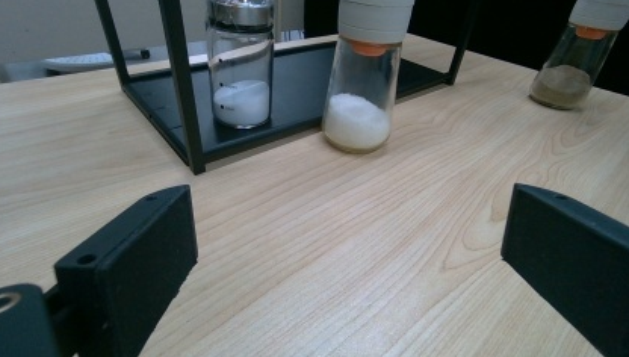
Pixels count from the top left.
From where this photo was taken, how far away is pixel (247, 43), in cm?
26.8
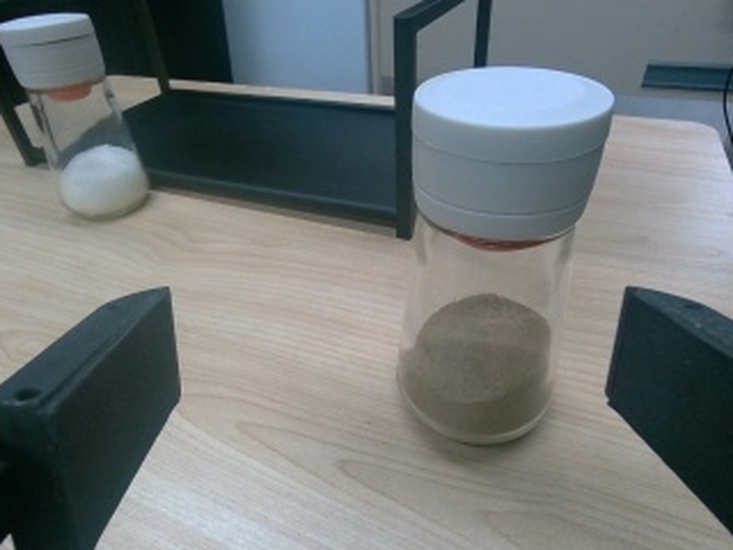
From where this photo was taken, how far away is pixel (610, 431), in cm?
22.3
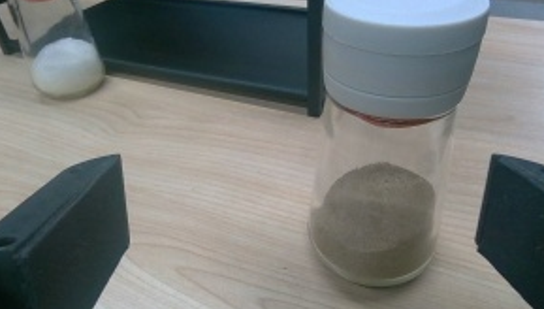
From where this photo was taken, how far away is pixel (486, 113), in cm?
35.5
